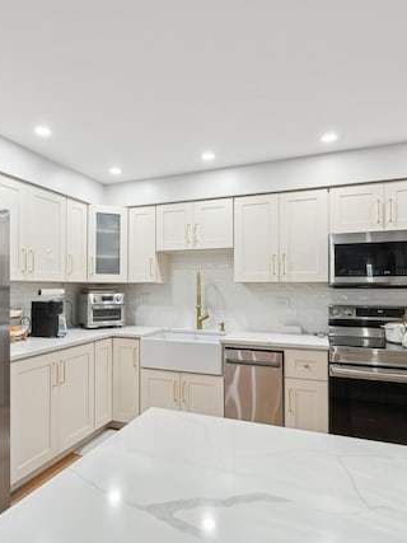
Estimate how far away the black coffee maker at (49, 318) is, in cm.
303.5
